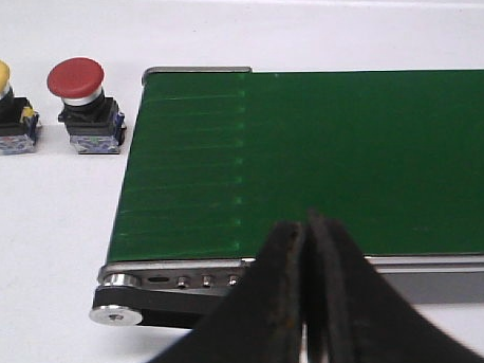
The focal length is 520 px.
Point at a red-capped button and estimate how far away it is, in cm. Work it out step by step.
Position in the image: (75, 78)
Endpoints: (48, 77), (103, 77)
Span in the image = 103 - 48 = 55 px
Actual span: about 3.7 cm
Distance = focal length * actual span / span in the image = 520 * 3.7 / 55 = 35.0 cm
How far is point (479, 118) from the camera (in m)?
0.361
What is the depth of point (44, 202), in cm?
38.9
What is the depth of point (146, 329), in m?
0.333
